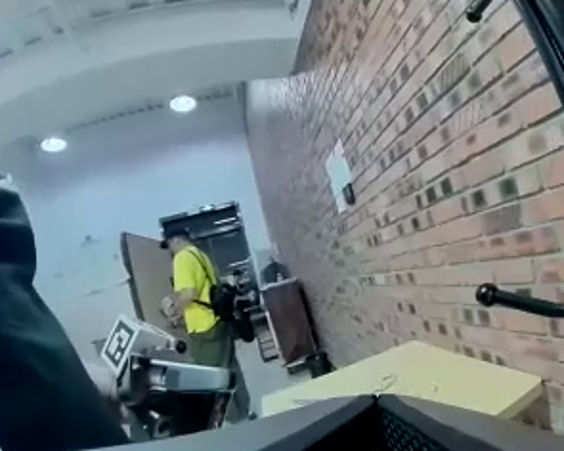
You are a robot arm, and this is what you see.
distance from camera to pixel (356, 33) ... 98.2 cm
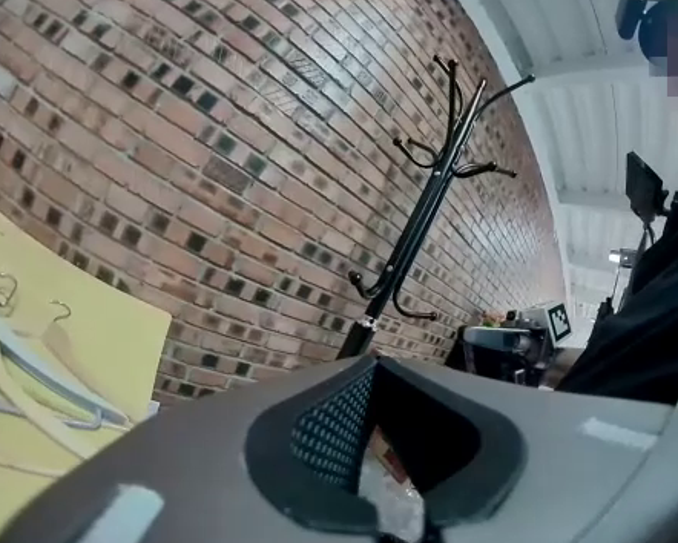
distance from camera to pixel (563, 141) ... 127.7 cm
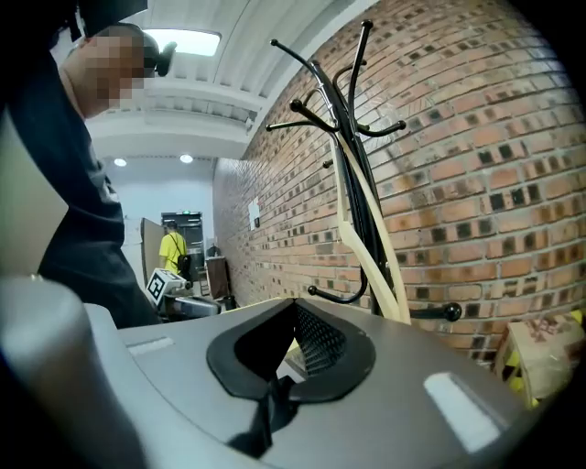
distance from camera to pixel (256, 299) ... 157.5 cm
